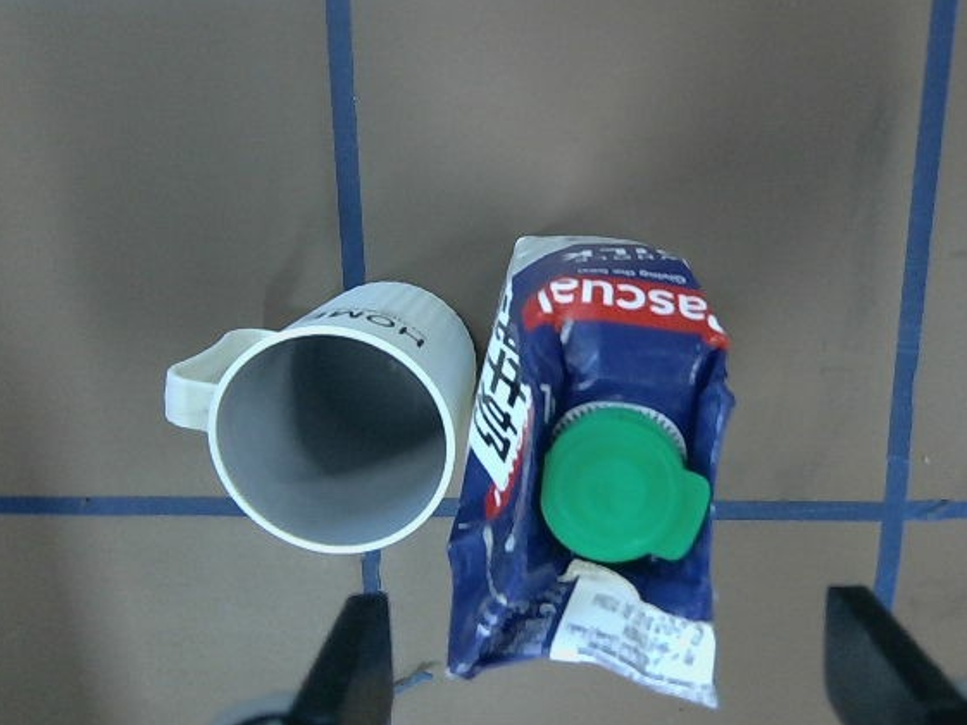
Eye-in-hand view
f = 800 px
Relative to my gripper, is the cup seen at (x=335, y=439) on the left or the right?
left
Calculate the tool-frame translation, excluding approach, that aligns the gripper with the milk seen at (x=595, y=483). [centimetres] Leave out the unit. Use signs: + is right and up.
-0.2, 2.6
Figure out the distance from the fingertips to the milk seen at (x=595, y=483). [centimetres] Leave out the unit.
2.7
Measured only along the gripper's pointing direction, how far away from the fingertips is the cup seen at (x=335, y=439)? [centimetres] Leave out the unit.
18.7
